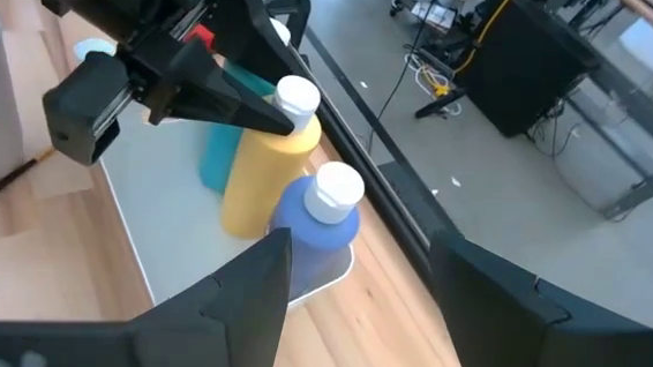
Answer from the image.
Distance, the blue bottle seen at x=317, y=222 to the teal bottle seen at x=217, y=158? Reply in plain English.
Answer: Measured point to point, the blue bottle seen at x=317, y=222 and the teal bottle seen at x=217, y=158 are 16.2 centimetres apart.
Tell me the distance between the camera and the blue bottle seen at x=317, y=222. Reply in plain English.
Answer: The range from the camera to the blue bottle seen at x=317, y=222 is 20.7 centimetres.
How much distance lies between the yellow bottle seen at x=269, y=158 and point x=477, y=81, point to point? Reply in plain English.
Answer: The vector from the yellow bottle seen at x=269, y=158 to point x=477, y=81 has a length of 233.5 centimetres.
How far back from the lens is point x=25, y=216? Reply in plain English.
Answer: The distance from the camera to point x=25, y=216 is 28.8 centimetres.
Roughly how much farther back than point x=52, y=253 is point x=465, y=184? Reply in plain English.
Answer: Depth-wise, point x=465, y=184 exceeds point x=52, y=253 by 160.5 centimetres.
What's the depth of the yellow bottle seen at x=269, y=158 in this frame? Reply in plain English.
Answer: From where the picture was taken, the yellow bottle seen at x=269, y=158 is about 24.5 centimetres away.
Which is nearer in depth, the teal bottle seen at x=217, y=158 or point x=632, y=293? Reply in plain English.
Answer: When the teal bottle seen at x=217, y=158 and point x=632, y=293 are compared by distance to the camera, the closer is the teal bottle seen at x=217, y=158.
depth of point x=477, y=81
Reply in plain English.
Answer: In this image, the depth of point x=477, y=81 is roughly 228.5 centimetres.
